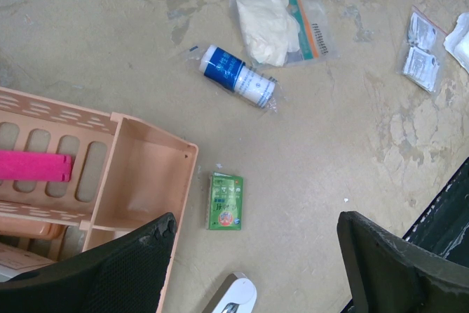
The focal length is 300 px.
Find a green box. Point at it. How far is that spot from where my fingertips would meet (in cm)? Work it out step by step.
Where the fingertips would meet: at (262, 219), depth ≈ 14.8 cm
Green box: at (224, 200), depth ≈ 31.1 cm
Forward = object depth − fingertip depth = 31.1 − 14.8 = 16.3 cm
Right of the fingertips ≈ -4.8 cm
Down from the fingertips ≈ 0.9 cm
Distance = √(forward² + right² + down²) = √(16.3² + (-4.8)² + 0.9²) = 17.0 cm
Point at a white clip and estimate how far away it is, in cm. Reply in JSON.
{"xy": [229, 312], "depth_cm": 29.8}
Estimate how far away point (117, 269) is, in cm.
9.2
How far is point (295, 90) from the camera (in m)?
0.37
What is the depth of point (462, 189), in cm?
45.2
